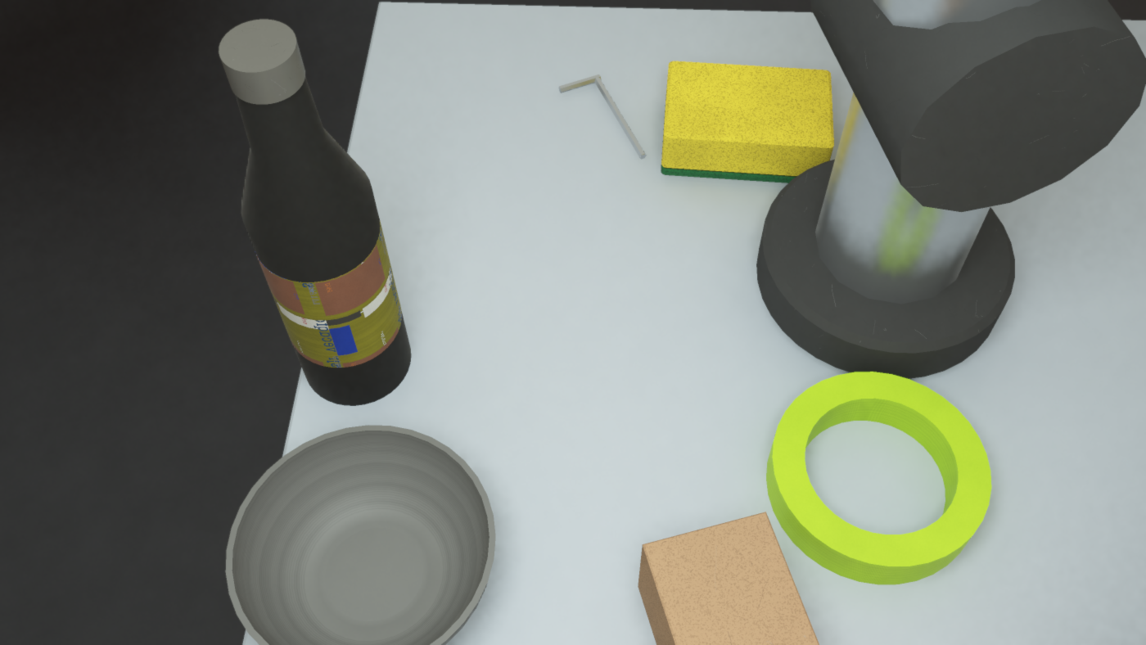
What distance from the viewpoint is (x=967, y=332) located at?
59.5 centimetres

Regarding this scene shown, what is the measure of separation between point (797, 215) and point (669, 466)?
0.538ft

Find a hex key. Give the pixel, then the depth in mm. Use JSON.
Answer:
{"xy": [611, 105], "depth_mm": 731}

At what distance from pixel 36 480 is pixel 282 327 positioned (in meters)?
0.351

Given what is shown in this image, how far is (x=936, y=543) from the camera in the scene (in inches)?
21.23

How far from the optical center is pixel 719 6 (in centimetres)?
184.5

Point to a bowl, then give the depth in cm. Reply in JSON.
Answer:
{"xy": [362, 543], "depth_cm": 56.3}

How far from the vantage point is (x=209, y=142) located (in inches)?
66.36

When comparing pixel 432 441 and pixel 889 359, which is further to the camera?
pixel 889 359

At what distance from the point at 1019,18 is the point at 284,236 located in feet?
1.034

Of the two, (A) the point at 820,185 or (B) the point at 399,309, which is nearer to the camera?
(B) the point at 399,309

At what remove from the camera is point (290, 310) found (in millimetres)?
543

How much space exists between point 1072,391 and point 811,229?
0.166m

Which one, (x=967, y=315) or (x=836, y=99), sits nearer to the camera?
(x=967, y=315)

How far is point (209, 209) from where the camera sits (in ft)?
5.295

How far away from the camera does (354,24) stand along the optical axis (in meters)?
1.828

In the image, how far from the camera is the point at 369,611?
543mm

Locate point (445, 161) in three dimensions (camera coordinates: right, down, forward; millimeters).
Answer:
(-81, -102, 710)

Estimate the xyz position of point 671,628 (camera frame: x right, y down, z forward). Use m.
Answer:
(0.043, 0.133, 0.487)
